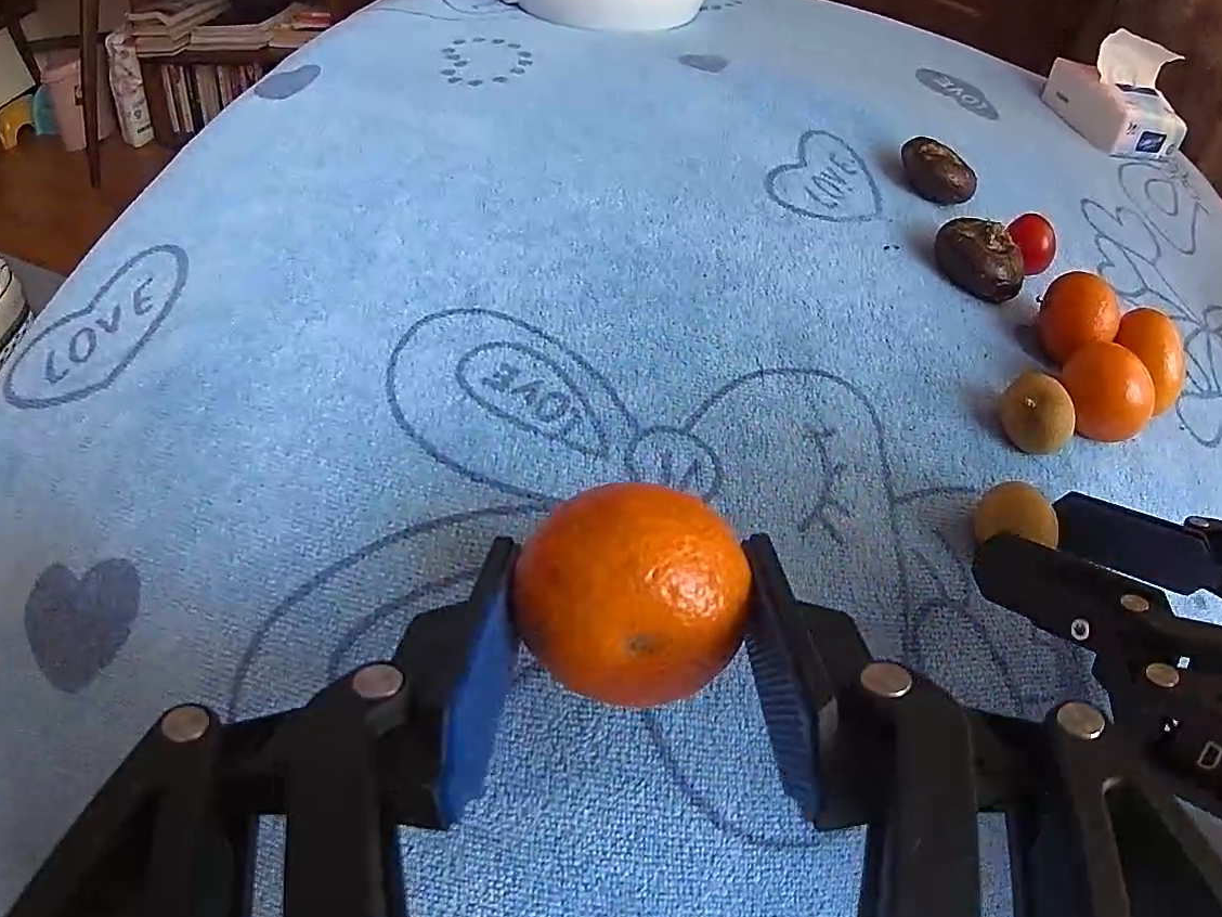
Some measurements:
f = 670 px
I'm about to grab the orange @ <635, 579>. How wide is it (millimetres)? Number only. 37
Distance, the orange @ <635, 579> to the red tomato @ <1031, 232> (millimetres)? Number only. 264
